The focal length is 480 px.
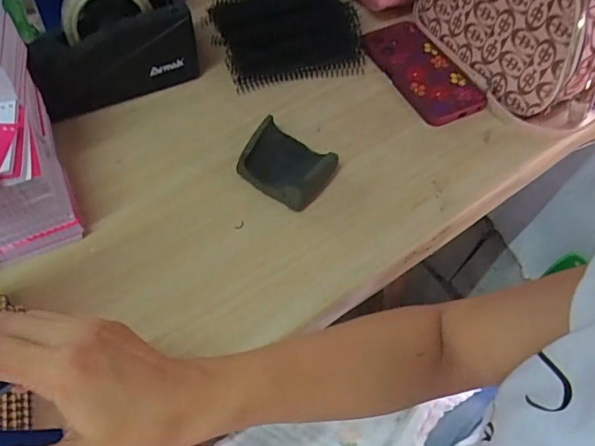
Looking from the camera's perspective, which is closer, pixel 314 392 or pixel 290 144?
pixel 314 392

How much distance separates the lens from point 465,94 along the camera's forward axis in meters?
0.599

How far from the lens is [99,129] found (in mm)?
552

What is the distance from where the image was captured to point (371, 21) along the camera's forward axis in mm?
659

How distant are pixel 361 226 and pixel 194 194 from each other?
17.8 cm

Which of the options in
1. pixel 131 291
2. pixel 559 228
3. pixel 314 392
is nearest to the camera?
pixel 314 392

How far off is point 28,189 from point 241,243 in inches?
7.72

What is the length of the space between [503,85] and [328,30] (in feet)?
0.755

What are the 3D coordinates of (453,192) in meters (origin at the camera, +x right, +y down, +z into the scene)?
(0.166, -0.033, 0.526)

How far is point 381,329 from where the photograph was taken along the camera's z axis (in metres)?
0.356

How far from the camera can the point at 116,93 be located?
1.862ft

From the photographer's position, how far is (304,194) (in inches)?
19.28

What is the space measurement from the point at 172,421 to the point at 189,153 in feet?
1.146

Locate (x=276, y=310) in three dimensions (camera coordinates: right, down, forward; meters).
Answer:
(-0.020, 0.079, 0.436)

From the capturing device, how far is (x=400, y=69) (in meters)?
0.628

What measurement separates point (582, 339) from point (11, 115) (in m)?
0.449

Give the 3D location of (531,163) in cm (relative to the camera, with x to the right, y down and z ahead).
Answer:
(26.1, -6.7, 55.7)

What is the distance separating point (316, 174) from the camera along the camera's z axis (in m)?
0.492

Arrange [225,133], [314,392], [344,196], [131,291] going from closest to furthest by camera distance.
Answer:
[314,392], [131,291], [344,196], [225,133]

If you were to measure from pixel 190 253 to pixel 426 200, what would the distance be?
251mm

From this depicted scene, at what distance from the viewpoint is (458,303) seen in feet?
1.216

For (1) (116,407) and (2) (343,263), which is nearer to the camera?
(1) (116,407)

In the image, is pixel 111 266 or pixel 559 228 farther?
pixel 559 228
